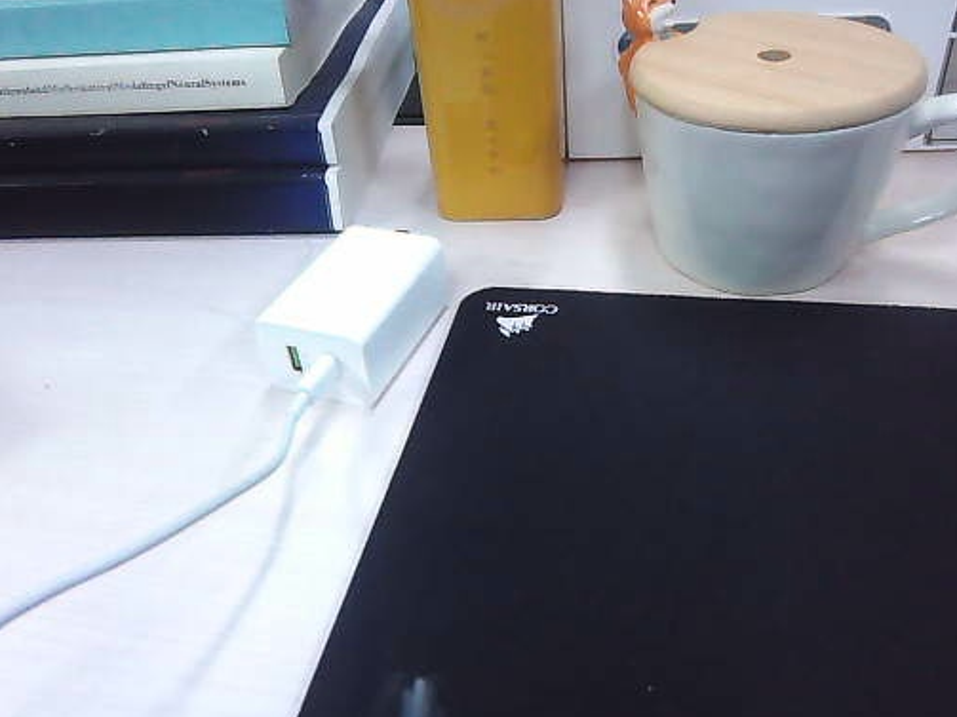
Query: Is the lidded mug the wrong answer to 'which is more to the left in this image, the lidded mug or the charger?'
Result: Yes
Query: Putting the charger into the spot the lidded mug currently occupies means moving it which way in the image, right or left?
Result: Right
